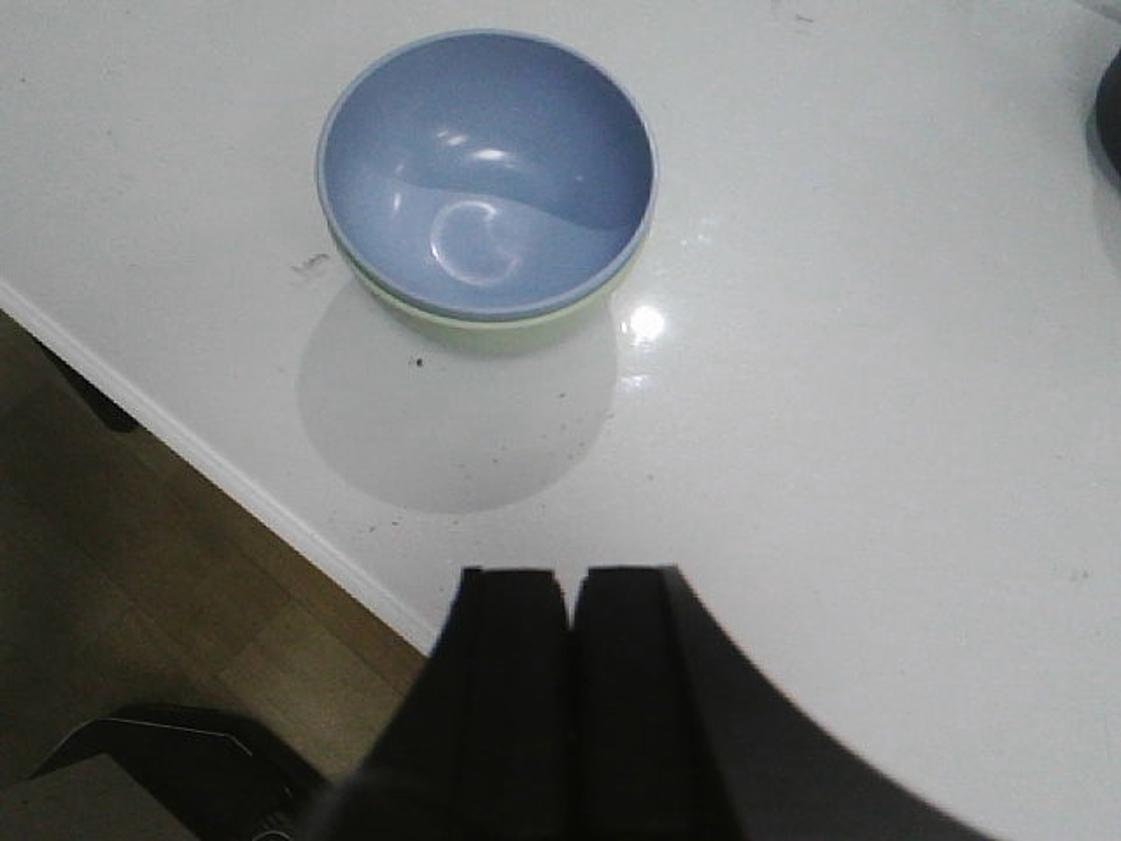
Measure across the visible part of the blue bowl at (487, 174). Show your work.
Real size ≈ 13.2 cm
Edges: (317, 178), (654, 178)
Size in pixels = 654 − 317 = 337 px
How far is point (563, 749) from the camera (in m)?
0.081
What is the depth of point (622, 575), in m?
0.112
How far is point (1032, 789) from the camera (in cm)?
31.4
